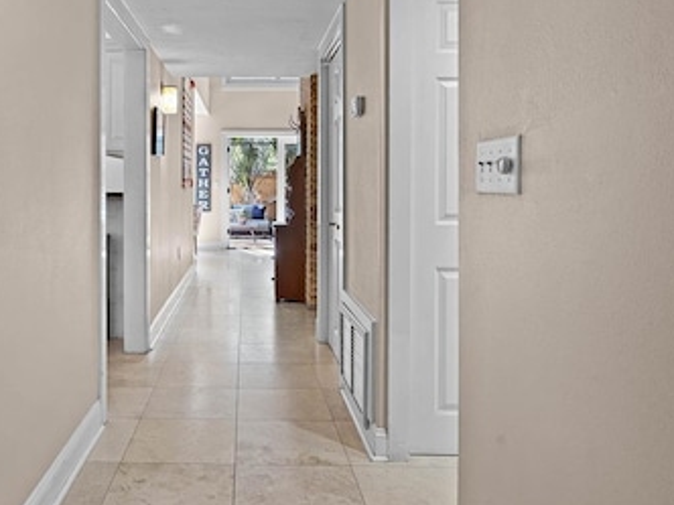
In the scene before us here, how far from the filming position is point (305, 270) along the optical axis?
6345 mm

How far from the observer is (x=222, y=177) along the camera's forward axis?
34.8 ft

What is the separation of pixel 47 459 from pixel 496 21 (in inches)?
75.5

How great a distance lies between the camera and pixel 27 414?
6.36 ft

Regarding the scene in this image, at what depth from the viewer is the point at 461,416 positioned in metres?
1.75

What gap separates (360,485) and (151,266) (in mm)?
2422

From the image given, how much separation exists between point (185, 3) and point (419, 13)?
1.36 metres

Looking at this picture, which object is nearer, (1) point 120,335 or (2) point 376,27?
(2) point 376,27

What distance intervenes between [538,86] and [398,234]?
4.95 feet

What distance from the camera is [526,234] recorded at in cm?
131

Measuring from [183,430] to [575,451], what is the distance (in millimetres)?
2149

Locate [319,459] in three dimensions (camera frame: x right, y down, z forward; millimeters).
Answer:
(-85, 833, 2732)

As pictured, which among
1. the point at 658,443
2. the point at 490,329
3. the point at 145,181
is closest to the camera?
the point at 658,443

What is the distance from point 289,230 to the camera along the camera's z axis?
627 centimetres

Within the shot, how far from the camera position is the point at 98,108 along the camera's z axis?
2.78m

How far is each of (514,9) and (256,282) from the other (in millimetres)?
6376

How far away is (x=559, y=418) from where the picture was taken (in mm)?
1198

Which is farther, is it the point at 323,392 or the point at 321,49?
the point at 321,49

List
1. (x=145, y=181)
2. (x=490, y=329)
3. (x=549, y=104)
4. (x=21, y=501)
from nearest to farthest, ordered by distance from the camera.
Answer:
(x=549, y=104) < (x=490, y=329) < (x=21, y=501) < (x=145, y=181)

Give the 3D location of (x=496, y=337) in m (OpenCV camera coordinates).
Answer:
(0.33, 0.18, 1.49)

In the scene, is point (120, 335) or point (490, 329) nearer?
point (490, 329)

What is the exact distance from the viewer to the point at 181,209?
6296 millimetres

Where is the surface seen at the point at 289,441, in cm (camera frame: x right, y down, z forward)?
(-22, 81, 290)
